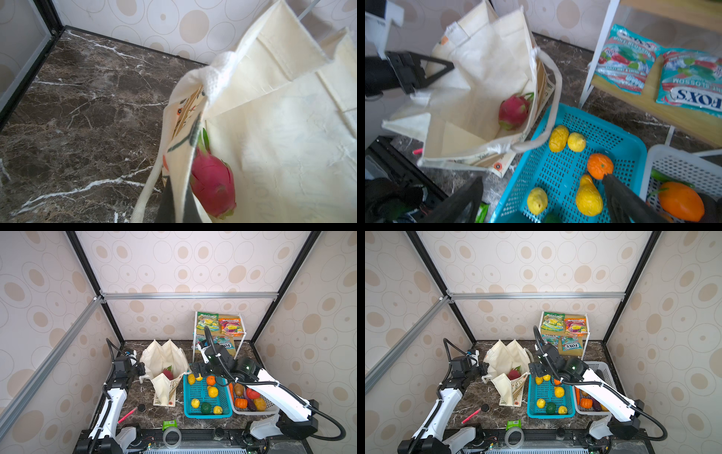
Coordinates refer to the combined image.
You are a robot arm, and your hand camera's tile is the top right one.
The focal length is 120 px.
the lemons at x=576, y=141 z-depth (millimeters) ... 362
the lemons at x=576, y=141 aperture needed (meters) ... 0.054
